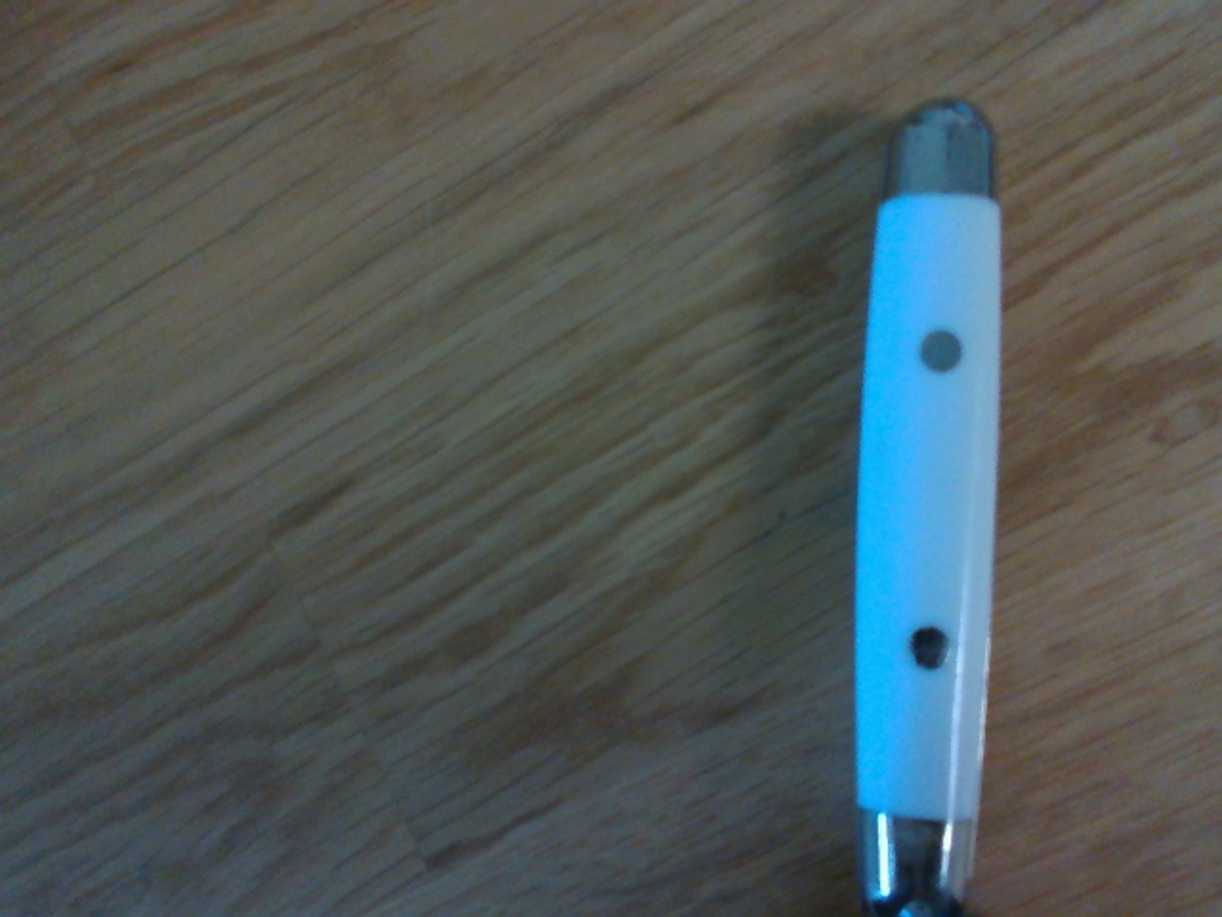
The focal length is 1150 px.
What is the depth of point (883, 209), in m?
0.140
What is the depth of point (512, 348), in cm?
15.3
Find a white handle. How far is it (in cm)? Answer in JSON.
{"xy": [928, 516], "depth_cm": 13.2}
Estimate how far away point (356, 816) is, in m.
0.149
